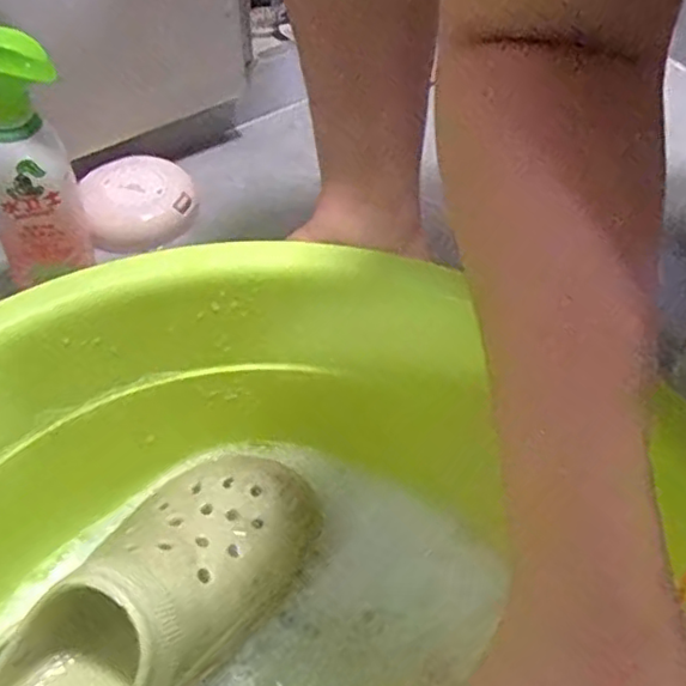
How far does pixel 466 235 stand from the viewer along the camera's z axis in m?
0.32

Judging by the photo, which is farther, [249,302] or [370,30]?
[370,30]

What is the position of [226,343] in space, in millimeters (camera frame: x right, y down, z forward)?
(-70, 0, 444)

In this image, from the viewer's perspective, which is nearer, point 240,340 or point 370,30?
point 240,340

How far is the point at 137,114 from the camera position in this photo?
28.29 inches

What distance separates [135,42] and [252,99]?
0.15 m

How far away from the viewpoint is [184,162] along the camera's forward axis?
788 mm

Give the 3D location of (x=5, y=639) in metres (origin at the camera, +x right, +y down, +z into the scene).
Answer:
(-0.179, 0.157, 0.387)

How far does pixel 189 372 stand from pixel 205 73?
1.344ft

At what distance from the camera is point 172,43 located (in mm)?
707

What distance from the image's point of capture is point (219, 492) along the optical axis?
448 mm

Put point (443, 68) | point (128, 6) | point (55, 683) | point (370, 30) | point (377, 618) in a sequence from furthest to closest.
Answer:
point (128, 6) → point (370, 30) → point (377, 618) → point (55, 683) → point (443, 68)

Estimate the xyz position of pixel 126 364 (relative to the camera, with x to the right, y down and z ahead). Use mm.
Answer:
(-128, 13, 431)

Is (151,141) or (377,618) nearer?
(377,618)

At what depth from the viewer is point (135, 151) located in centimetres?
74.8

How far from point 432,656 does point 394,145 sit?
0.34 metres

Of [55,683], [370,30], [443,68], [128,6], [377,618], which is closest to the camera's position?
[443,68]

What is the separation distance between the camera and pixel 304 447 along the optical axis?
0.48m

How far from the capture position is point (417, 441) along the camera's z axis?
18.21 inches

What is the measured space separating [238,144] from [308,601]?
0.53 m

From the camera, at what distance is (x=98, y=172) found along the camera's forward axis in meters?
0.72

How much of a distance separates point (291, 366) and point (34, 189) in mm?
267

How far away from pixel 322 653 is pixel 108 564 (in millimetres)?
136
